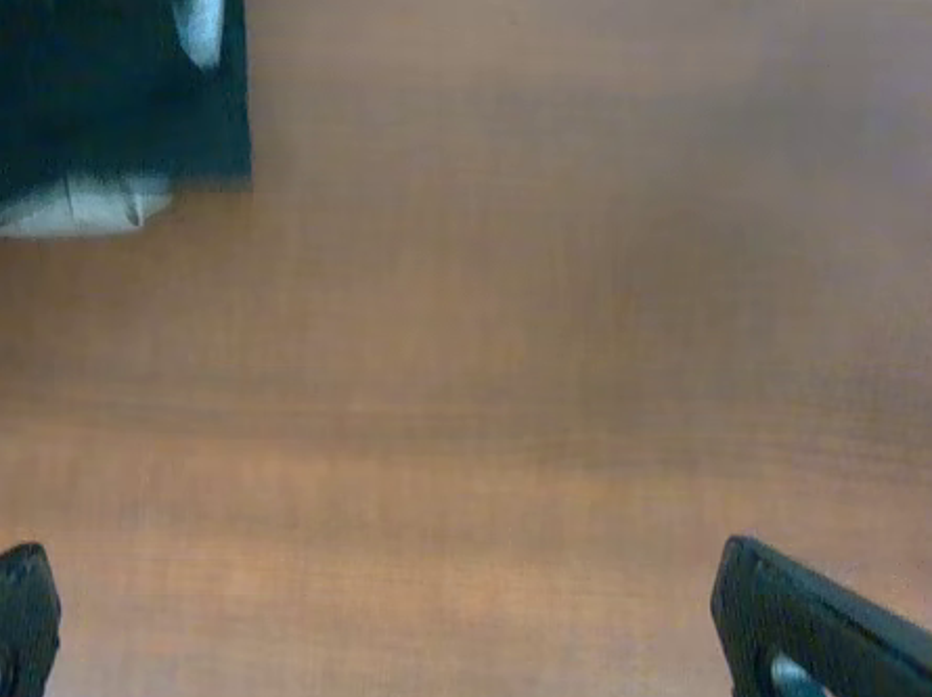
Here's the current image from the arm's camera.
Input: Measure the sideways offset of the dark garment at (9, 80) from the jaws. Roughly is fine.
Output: Left 23 cm.
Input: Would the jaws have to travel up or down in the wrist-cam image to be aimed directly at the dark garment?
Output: Up.
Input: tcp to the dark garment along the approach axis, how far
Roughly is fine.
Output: 37 cm.
